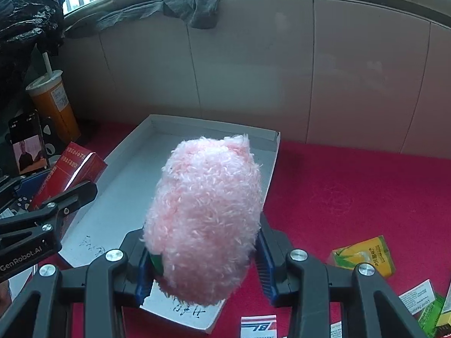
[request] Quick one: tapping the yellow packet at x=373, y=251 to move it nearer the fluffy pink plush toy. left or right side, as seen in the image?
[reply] Right
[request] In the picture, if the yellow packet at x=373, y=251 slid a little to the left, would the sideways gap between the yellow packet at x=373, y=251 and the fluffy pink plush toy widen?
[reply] No
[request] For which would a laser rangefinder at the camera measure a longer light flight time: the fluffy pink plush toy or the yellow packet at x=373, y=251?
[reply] The yellow packet
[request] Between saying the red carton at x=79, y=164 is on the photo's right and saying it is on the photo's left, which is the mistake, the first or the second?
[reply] The first
